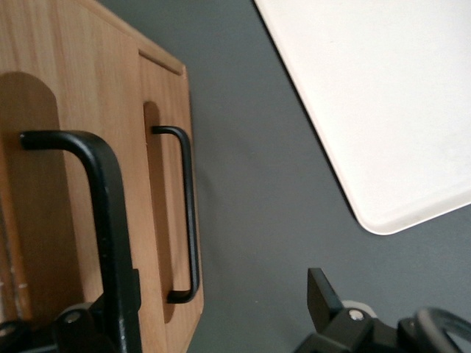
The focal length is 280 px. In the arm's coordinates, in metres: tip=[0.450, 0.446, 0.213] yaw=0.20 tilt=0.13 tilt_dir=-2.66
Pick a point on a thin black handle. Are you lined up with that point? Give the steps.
Thin black handle: at (177, 297)
Spot straight below the gripper: (254, 187)
Gap right in the picture ≈ -0.064 m
Gap up in the picture ≈ -0.079 m
Picture right, in the arm's axes = (cos(yaw), sin(yaw)) = (cos(0.20), sin(0.20)) = (0.980, 0.199)
Picture up, in the arm's axes = (-sin(yaw), cos(yaw)) = (-0.199, 0.980)
Move = gap right · picture right + gap up · picture up = -0.064 · (0.980, 0.199) + (-0.079) · (-0.199, 0.980) = (-0.047, -0.090) m
Target = tip + move = (0.450, 0.446) + (-0.047, -0.090) = (0.403, 0.356) m
Length of the move = √((-0.047)² + (-0.090)²) = 0.102 m
Lined up (within 0.02 m)? 0.102 ≥ 0.02, so no
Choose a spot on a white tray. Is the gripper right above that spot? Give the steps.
White tray: at (380, 69)
Spot straight below the gripper: (254, 187)
Gap right in the picture ≈ 0.152 m
Gap up in the picture ≈ 0.147 m
Picture right, in the arm's axes = (cos(yaw), sin(yaw)) = (cos(0.20), sin(0.20)) = (0.980, 0.199)
Picture up, in the arm's axes = (-sin(yaw), cos(yaw)) = (-0.199, 0.980)
Move = gap right · picture right + gap up · picture up = 0.152 · (0.980, 0.199) + 0.147 · (-0.199, 0.980) = (0.120, 0.174) m
Target = tip + move = (0.450, 0.446) + (0.120, 0.174) = (0.570, 0.620) m
Length of the move = √(0.120² + 0.174²) = 0.211 m
Lined up (within 0.02 m)? 0.211 ≥ 0.02, so no
